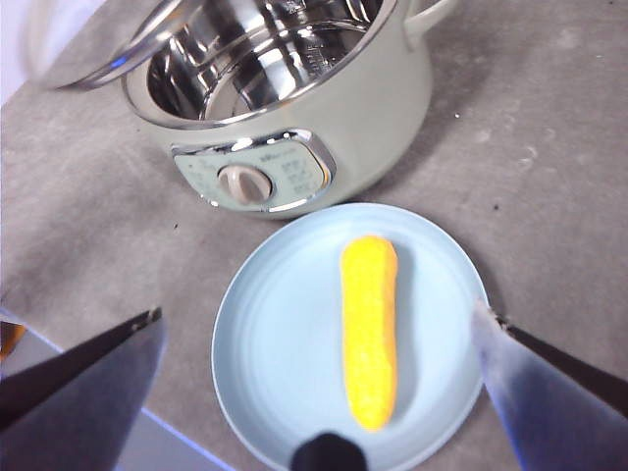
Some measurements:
Is the surface at 55,94 nearer the camera than the surface at 402,228, or is it the reverse?
The surface at 402,228 is closest.
Give me the depth of the surface at 29,418. Use centimeters.
Its depth is about 6.9 centimetres.
How far into the scene is the surface at 368,22, counting from the camera (centimeters)?
Maybe 41.0 centimetres.
From where the camera is, is the surface at 547,344 the more distant one compared to the surface at 481,242?
No
How far away does the surface at 517,254 sit from the point where this was shot (centimeters)?
Depth: 31.9 centimetres.
Find the real distance, not the image one, between the surface at 29,418 and the surface at 402,228. Use centimeters.
Approximately 29.8 centimetres.
distance the surface at 517,254 and the surface at 55,94
Use centimeters.
Around 68.9 centimetres.
How much is the distance from the surface at 547,344 to the surface at 368,22 (centimeters)?
I get 37.6 centimetres.
